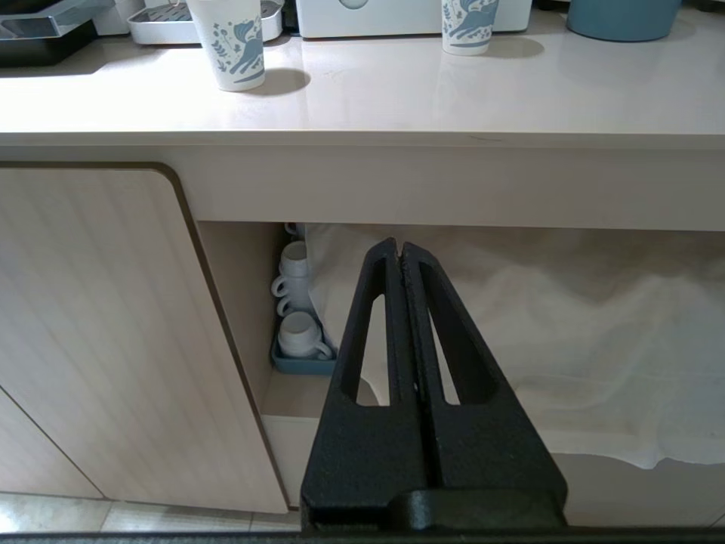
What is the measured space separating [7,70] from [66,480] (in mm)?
826

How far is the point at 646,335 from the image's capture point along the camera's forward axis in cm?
69.3

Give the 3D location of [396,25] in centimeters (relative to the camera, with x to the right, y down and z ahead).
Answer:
(4.1, -29.9, 59.7)

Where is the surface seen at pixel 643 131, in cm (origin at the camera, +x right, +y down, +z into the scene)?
(23.7, -11.8, 41.4)

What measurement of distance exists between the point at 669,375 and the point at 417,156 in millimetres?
542

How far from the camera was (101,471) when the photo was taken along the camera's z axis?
0.96 metres

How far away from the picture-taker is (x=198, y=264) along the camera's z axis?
0.55m

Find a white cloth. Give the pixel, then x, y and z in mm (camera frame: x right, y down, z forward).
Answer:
[590,341], at (332, 100, 713)

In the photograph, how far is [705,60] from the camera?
0.53m

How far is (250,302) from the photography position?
0.72 metres

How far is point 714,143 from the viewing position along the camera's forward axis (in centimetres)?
41.3

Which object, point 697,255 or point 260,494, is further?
point 260,494

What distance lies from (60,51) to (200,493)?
816 millimetres

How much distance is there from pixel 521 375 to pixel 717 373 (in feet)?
0.93

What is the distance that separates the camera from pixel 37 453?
3.092ft

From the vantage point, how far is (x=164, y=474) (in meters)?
0.94

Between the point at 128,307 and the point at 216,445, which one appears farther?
the point at 216,445

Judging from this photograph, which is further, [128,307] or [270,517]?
[270,517]
